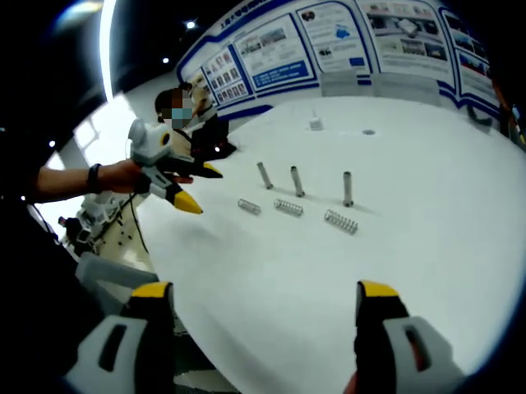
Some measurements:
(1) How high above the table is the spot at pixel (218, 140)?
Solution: 59 millimeters.
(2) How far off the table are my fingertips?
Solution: 74 millimeters.
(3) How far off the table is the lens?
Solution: 196 millimeters.
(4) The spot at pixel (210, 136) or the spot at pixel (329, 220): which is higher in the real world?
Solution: The spot at pixel (210, 136).
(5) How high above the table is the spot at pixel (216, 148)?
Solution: 35 millimeters.
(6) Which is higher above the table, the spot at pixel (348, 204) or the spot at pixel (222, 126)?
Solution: The spot at pixel (222, 126).
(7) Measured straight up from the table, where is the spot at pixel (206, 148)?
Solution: 43 millimeters.
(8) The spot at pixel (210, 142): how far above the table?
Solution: 60 millimeters.
